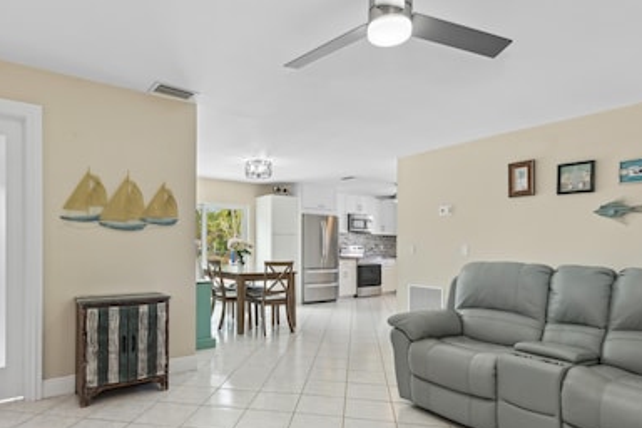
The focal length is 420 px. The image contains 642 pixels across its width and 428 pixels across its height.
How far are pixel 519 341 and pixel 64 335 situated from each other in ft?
10.5

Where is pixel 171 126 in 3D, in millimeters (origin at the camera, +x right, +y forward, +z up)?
(-1308, 3636, 737)

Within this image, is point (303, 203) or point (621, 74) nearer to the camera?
point (621, 74)

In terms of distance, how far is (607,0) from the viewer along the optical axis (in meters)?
2.39

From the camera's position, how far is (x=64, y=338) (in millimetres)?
2937

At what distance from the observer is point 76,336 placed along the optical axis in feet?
9.73

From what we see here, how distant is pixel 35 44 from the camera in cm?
266

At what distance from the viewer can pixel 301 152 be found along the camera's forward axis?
5.62 m

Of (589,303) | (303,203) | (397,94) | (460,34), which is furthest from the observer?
(303,203)

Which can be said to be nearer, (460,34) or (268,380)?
(460,34)

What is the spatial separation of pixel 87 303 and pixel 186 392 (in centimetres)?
100

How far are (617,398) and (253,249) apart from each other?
6.73m

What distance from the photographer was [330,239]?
8.45m

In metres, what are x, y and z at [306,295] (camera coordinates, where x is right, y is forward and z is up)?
(-0.31, 8.09, -1.63)

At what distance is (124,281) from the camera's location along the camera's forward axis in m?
3.29

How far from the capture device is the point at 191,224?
369cm

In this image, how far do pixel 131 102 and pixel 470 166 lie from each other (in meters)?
3.65

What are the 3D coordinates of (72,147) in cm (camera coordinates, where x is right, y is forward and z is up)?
(-189, 311, 48)

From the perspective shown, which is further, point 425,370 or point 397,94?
point 397,94

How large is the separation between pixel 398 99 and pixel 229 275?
3.05 metres

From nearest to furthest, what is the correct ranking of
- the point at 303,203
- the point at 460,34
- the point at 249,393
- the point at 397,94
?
the point at 460,34
the point at 249,393
the point at 397,94
the point at 303,203

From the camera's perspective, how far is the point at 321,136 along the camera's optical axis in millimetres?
4852

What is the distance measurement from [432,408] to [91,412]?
2.29 metres
